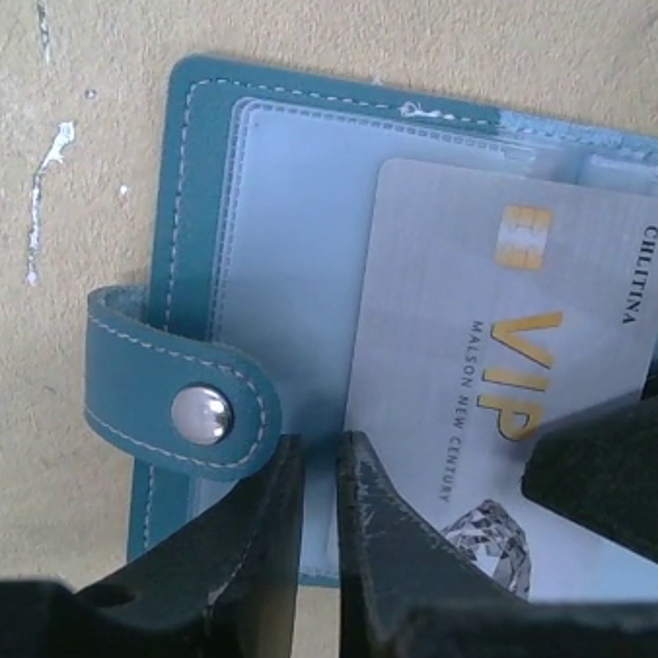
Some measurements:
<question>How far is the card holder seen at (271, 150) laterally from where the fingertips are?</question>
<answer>For the card holder: 8 mm to the left.</answer>
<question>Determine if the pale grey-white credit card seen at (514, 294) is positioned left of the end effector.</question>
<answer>no</answer>
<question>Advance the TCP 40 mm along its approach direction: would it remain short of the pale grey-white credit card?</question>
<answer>no</answer>
